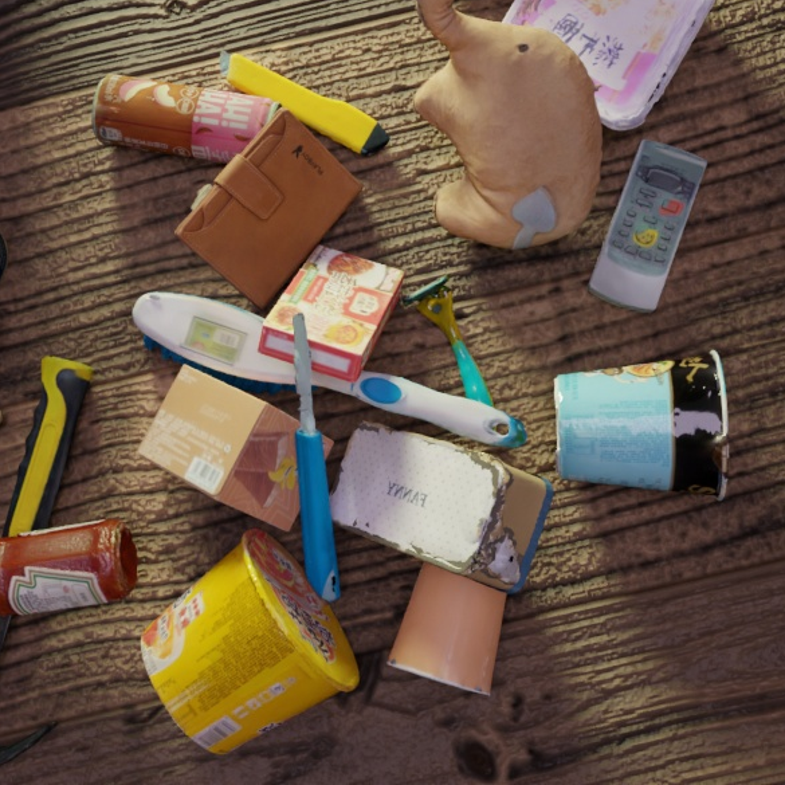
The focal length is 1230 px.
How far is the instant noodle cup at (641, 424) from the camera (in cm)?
91.6
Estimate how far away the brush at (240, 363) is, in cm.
93.3
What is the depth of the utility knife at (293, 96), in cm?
101.8
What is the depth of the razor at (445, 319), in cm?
96.6
